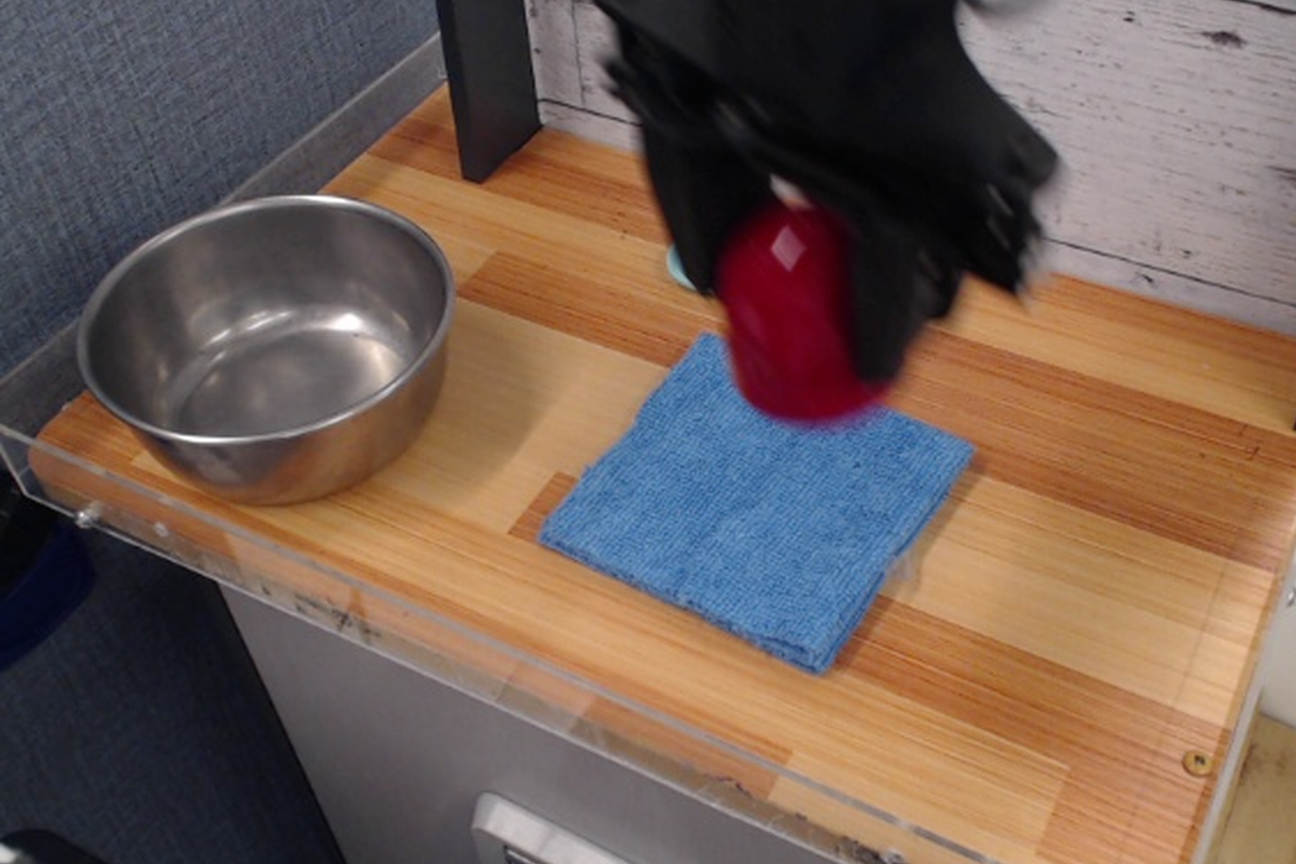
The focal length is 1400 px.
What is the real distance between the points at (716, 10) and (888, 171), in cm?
4.6
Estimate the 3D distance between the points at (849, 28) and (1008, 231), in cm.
4.7
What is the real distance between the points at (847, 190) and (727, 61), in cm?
3.5
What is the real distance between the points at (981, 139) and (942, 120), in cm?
0.8
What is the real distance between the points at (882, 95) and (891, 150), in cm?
1.3
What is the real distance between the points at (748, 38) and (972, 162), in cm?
4.6
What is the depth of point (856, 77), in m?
0.249
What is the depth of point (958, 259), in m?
0.264
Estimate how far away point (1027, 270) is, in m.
0.261
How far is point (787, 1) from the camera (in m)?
0.235
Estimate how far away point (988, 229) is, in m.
0.257
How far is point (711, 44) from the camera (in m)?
0.266
